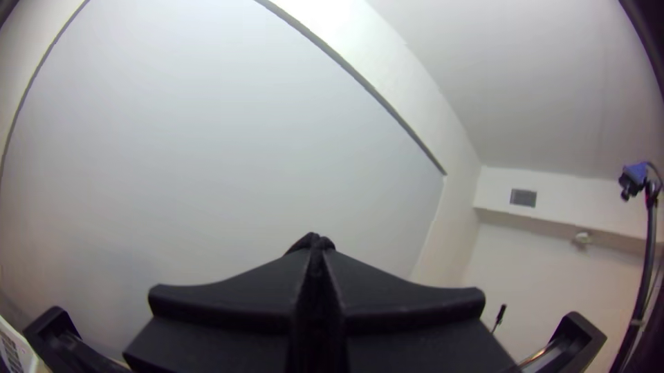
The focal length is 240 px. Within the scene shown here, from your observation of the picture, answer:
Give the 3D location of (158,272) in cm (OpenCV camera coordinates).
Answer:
(-45.7, 23.9, 55.9)

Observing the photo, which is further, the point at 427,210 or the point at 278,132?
the point at 427,210

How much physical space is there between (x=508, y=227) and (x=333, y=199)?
1.97 m

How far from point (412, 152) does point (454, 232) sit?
0.77 metres

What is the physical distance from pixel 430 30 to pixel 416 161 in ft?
2.15

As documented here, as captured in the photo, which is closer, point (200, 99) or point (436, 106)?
point (200, 99)

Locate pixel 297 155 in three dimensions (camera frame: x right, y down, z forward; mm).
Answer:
(-59, -115, 760)

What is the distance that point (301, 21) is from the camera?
0.68 metres

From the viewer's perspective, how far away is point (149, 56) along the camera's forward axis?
47.7 cm

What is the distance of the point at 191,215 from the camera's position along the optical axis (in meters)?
0.61

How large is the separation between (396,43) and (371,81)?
315 mm

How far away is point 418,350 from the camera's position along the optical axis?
0.03 m

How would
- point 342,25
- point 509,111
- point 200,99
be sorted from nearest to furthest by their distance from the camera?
point 200,99 → point 342,25 → point 509,111

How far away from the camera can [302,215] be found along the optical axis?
0.80 m

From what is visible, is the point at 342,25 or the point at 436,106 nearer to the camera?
the point at 342,25

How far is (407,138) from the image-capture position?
103.8cm

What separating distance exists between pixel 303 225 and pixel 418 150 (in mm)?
699

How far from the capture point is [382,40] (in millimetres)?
878

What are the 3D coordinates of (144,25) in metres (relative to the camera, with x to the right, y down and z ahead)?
(-0.509, -0.494, 0.441)

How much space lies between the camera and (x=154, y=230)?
1.804 feet

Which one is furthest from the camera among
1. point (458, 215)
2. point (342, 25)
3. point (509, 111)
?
point (458, 215)

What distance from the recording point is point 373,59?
863 millimetres

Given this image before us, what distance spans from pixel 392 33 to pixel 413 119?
436 millimetres
